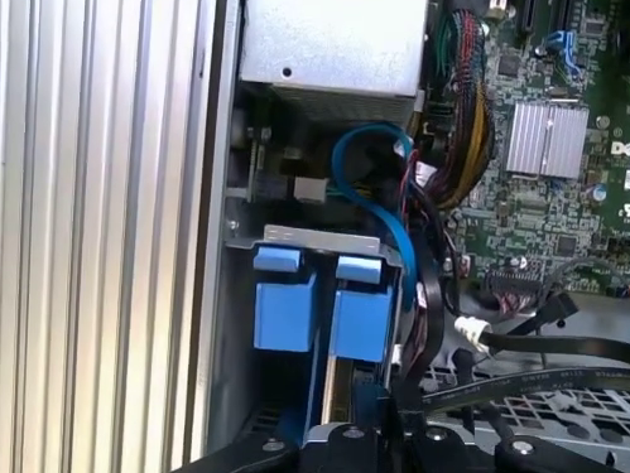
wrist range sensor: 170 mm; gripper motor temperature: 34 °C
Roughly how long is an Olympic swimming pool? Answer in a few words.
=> About 50 metres
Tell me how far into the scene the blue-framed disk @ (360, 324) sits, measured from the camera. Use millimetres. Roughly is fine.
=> 188 millimetres
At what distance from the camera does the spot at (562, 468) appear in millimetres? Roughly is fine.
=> 92 millimetres
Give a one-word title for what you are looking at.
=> Electronics
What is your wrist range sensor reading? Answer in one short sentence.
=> My wrist range sensor reads 170 mm.
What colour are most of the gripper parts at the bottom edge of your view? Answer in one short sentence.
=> They are mostly black.
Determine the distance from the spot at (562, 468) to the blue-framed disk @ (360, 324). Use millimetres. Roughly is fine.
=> 101 millimetres
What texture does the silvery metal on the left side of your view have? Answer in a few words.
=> Long parallel ridges
